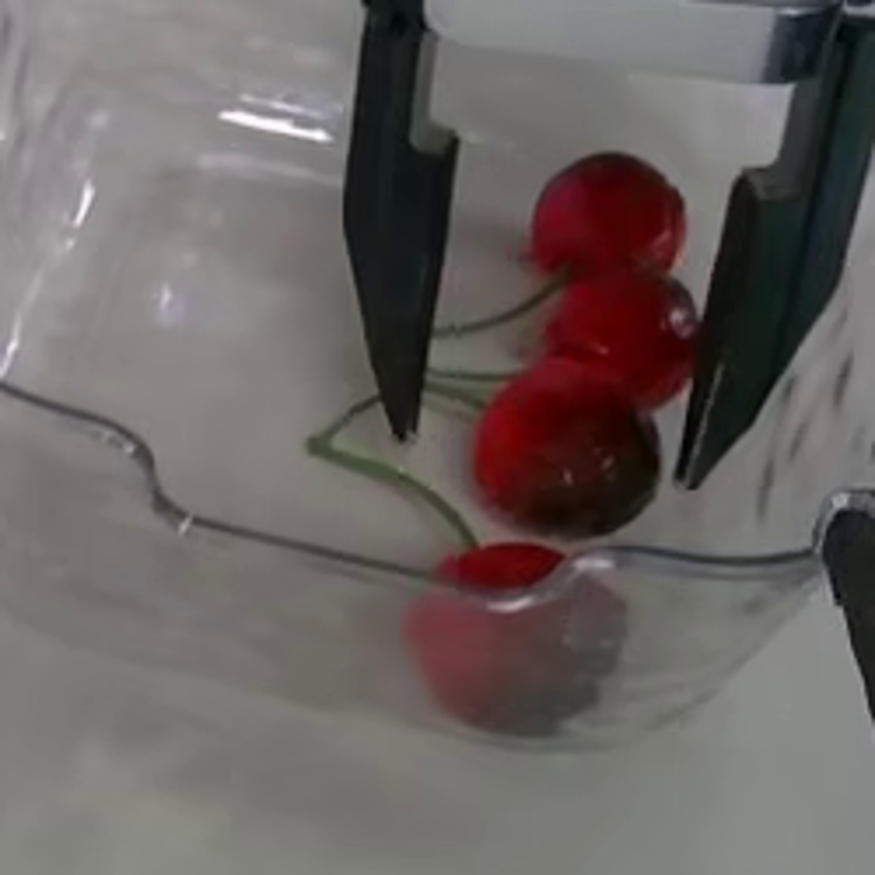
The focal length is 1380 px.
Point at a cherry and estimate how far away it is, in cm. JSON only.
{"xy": [607, 215], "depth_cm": 27.1}
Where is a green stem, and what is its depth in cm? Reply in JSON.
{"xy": [327, 449], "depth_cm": 26.0}
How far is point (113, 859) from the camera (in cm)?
21.1
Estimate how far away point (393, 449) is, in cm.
26.1
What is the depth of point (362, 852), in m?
0.216
